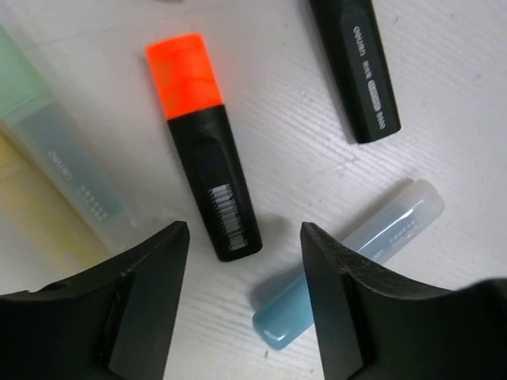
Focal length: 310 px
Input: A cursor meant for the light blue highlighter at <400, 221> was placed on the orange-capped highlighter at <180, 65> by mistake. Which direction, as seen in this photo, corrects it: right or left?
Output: right
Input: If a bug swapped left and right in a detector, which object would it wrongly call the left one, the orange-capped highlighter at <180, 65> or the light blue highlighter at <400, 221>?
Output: the light blue highlighter
